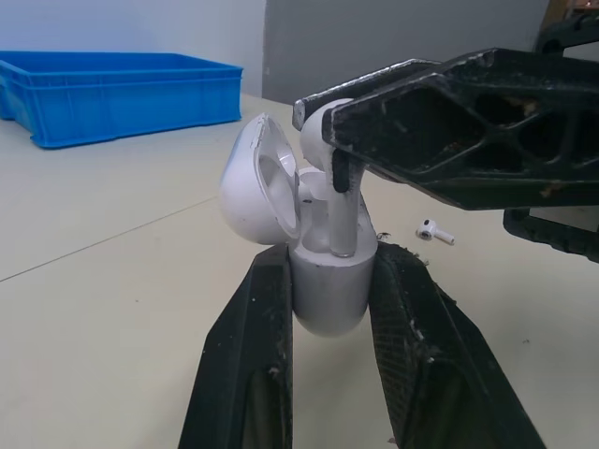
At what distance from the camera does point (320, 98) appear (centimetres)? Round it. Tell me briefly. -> Looking through the camera, point (320, 98) is about 9 centimetres away.
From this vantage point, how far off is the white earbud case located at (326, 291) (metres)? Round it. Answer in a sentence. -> Looking through the camera, the white earbud case located at (326, 291) is about 0.08 metres away.
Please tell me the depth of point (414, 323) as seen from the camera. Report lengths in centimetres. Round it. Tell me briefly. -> The z-distance from the camera to point (414, 323) is 6 centimetres.
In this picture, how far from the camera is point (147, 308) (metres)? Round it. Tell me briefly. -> The camera sees point (147, 308) at a depth of 0.21 metres.
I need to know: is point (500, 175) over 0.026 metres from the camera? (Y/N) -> Y
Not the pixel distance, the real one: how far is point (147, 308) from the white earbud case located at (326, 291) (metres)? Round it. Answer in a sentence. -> A string stretched from point (147, 308) to the white earbud case located at (326, 291) would measure 0.16 metres.
